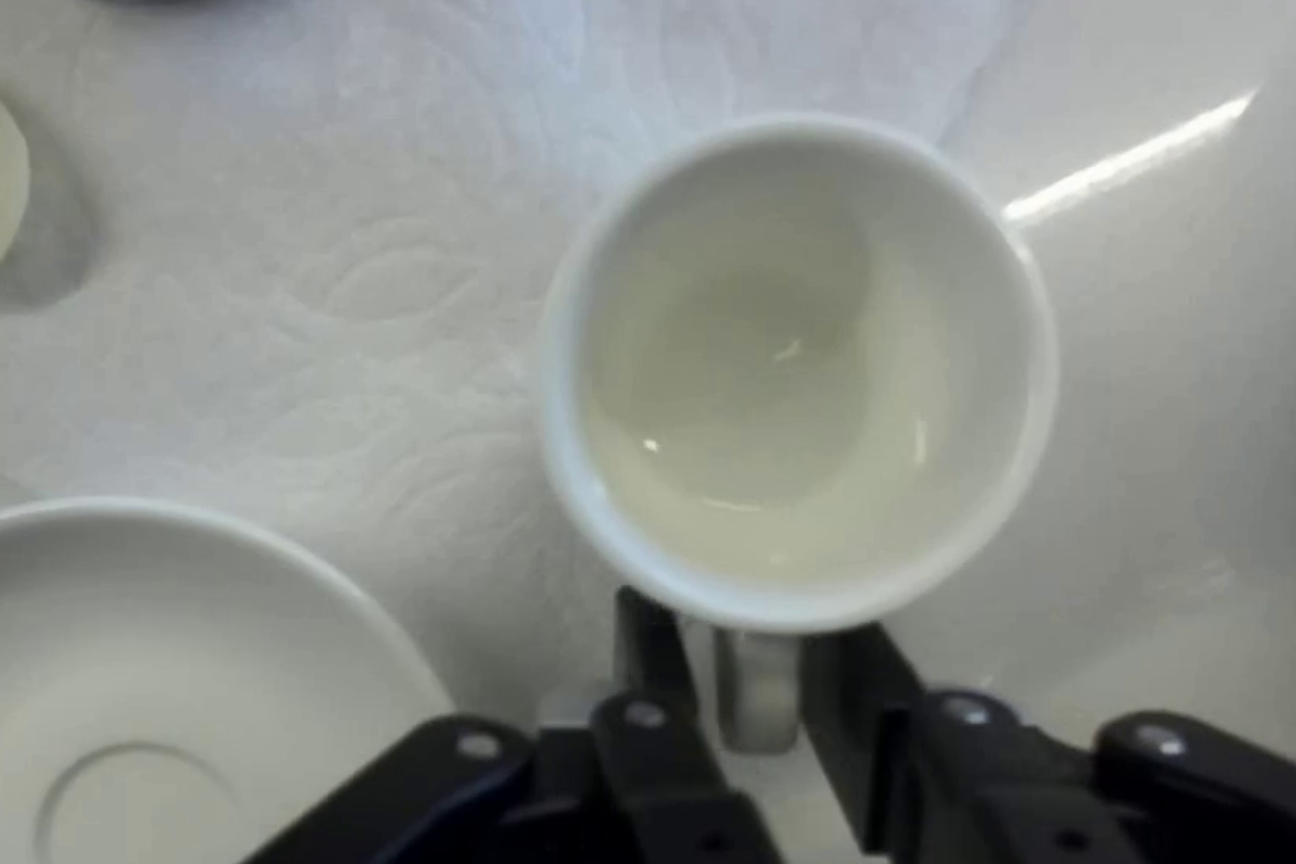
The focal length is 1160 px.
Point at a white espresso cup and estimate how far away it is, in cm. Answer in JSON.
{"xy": [800, 353], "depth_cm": 18.4}
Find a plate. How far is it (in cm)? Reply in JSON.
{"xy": [106, 680], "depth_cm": 19.3}
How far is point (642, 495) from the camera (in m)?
0.186
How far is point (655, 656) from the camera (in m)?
0.144
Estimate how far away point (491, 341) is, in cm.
19.2
